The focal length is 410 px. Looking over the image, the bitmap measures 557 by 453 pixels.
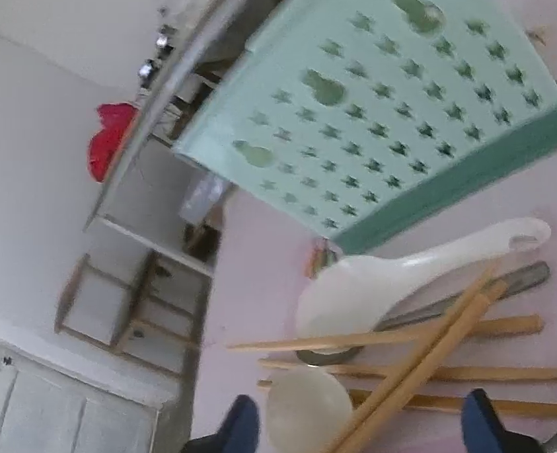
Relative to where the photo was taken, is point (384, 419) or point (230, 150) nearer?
point (384, 419)

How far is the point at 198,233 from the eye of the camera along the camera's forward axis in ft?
7.089

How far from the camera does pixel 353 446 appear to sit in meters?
0.170

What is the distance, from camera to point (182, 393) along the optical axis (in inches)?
69.67

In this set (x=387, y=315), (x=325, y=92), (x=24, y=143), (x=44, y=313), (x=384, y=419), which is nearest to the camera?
(x=384, y=419)

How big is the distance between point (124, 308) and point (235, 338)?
1.519m

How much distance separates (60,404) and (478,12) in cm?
217.4

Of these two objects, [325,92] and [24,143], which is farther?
[24,143]

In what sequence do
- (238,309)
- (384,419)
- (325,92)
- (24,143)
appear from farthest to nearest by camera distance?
(24,143), (238,309), (325,92), (384,419)

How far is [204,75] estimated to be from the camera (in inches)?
86.19

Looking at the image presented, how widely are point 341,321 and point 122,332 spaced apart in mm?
1535

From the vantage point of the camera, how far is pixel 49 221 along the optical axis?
1.909m

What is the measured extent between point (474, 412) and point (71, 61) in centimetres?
299.1

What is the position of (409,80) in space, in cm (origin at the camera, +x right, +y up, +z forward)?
(5.7, 7.0, 17.4)

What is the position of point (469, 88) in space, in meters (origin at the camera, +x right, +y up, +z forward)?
(0.085, 0.068, 0.169)

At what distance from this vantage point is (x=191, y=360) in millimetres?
1854

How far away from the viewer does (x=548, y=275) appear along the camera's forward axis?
0.483ft

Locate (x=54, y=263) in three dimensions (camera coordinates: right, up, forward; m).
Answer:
(-1.132, -0.129, 1.818)

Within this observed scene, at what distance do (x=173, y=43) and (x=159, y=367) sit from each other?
1.387 m

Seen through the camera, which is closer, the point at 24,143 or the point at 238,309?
the point at 238,309

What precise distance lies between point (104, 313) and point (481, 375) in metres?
1.946

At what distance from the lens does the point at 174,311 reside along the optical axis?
2.042 metres

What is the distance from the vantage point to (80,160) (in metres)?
2.201
